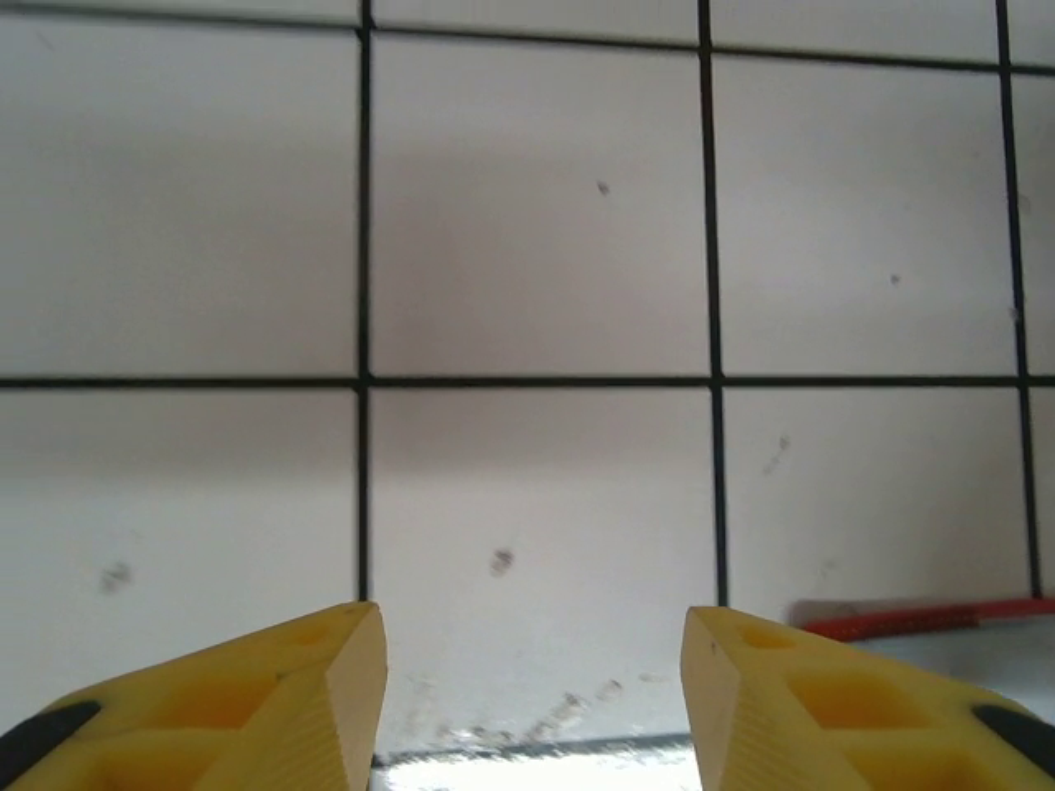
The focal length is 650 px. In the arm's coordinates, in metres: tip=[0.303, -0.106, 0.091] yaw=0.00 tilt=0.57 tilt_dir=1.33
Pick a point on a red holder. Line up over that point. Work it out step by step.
Red holder: pixel (923, 618)
Spot straight below the gripper: (484, 552)
Offset right in the image ≈ 0.129 m
Offset up in the image ≈ -0.021 m
Image right, in the arm's axes = (cos(yaw), sin(yaw)) = (cos(0.00), sin(0.00)) = (1.000, 0.000)
Image up, in the arm's axes = (-sin(yaw), cos(yaw)) = (0.000, 1.000)
Move = offset right · image right + offset up · image up = 0.129 · (1.000, 0.000) + (-0.021) · (0.000, 1.000) = (0.129, -0.021) m
New position = tip + move = (0.303, -0.106) + (0.129, -0.021) = (0.432, -0.127) m
Length of the move = √(0.129² + (-0.021)²) = 0.131 m
Already lined up (within 0.02 m)? 0.131 ≥ 0.02, so no
